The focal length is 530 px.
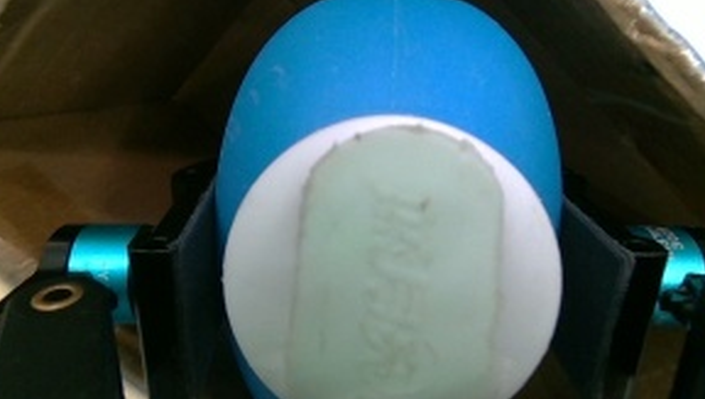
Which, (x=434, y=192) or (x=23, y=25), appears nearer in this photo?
(x=434, y=192)

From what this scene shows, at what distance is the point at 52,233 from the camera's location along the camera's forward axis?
7.9 cm

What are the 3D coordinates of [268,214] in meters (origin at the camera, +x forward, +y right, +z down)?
(0.071, -0.011, 0.002)

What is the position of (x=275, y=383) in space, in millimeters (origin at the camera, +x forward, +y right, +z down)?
(74, -11, 26)

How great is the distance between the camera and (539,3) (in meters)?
0.09

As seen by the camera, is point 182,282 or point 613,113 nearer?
point 182,282

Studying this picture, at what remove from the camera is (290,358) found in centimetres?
7.3

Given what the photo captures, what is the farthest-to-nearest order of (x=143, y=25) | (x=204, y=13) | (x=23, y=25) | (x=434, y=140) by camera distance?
(x=204, y=13)
(x=143, y=25)
(x=23, y=25)
(x=434, y=140)

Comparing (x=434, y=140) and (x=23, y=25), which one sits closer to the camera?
(x=434, y=140)

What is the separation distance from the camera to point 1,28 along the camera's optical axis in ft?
0.28

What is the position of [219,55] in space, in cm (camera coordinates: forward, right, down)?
(22.9, -5.9, -6.3)

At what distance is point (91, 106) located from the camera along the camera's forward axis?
152 millimetres

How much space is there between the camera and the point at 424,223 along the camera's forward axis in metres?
0.07

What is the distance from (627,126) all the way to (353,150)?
6.5 cm

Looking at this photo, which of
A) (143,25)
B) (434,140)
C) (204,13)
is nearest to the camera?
(434,140)

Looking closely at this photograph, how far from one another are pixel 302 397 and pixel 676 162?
3.12 inches

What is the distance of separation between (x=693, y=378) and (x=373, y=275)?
0.05m

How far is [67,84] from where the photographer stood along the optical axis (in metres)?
0.13

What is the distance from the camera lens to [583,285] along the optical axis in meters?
0.09

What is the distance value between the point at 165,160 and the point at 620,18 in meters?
0.14

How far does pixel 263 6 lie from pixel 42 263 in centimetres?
17.9

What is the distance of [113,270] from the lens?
7.7 centimetres
